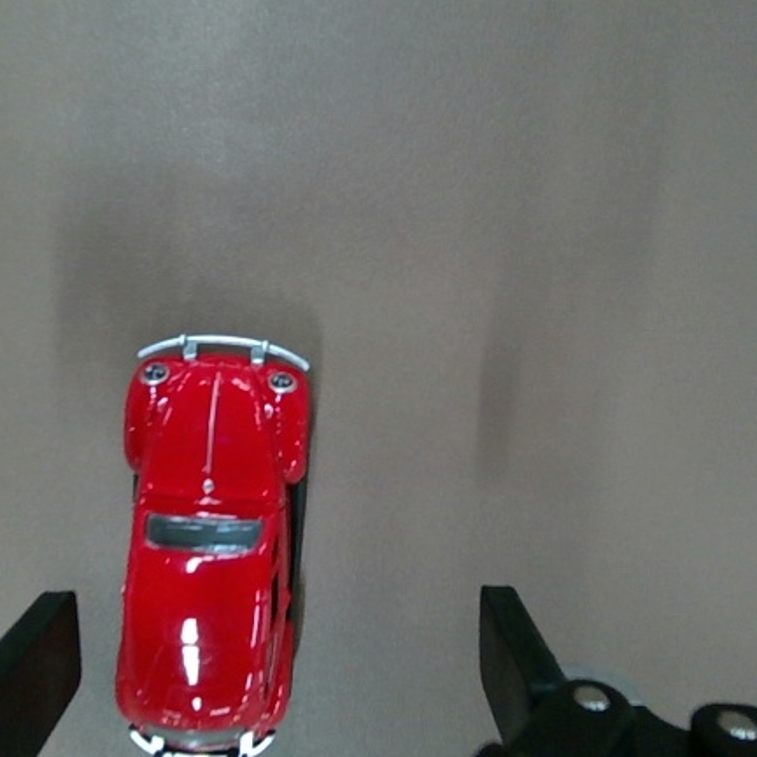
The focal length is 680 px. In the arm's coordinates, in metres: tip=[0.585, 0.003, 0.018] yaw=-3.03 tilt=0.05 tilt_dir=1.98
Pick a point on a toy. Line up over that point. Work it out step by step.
Toy: pixel (207, 558)
Going straight down, the gripper lands at: (283, 602)
Gap right in the image ≈ -0.016 m
Gap up in the image ≈ 0.016 m
Image right, in the arm's axes = (cos(yaw), sin(yaw)) = (cos(-3.03), sin(-3.03)) = (-0.994, -0.111)
Image up, in the arm's axes = (-sin(yaw), cos(yaw)) = (0.111, -0.994)
Move = gap right · image right + gap up · image up = -0.016 · (-0.994, -0.111) + 0.016 · (0.111, -0.994) = (0.018, -0.014) m
Target = tip + move = (0.585, 0.003) + (0.018, -0.014) = (0.603, -0.011) m
Length of the move = √(0.018² + (-0.014)²) = 0.023 m
Lined up before moving (within 0.02 m)? 0.023 ≥ 0.02, so no
